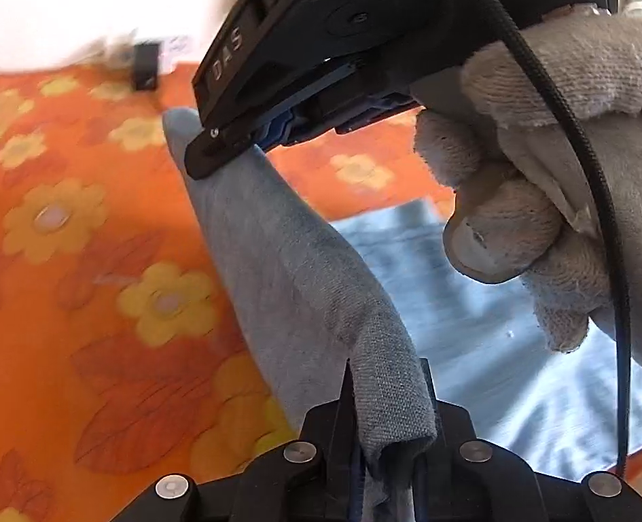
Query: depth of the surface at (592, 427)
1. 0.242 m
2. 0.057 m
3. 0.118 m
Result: 1.
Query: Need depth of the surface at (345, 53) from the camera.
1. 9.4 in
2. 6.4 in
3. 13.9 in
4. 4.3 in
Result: 4.
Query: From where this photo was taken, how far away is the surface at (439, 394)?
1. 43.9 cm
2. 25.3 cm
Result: 2.
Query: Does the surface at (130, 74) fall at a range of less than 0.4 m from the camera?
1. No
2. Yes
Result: 1.
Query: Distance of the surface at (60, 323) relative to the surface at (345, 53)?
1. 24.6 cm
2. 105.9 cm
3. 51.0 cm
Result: 1.
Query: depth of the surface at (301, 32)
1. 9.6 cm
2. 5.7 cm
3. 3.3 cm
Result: 1.
